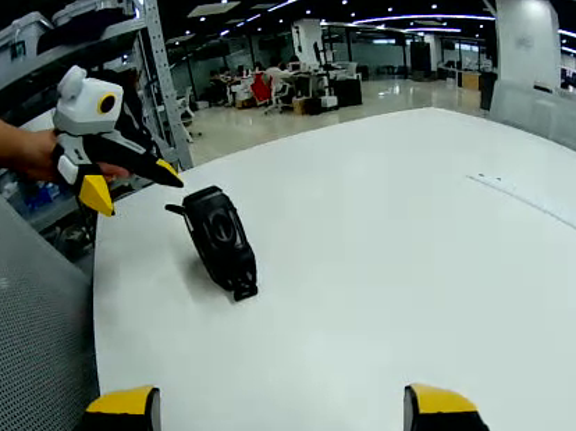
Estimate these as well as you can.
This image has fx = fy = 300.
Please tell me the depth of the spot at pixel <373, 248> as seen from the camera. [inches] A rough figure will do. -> It's roughly 12 in from the lens.
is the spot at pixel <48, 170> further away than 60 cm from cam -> no
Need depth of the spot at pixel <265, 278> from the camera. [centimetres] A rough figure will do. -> I'd estimate 29 cm.
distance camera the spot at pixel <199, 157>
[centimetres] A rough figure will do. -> It's roughly 313 cm from the lens.
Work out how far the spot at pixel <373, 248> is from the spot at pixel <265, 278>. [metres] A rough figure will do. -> Just about 0.12 m.
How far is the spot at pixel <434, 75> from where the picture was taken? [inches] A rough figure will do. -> Somewhere near 211 in.
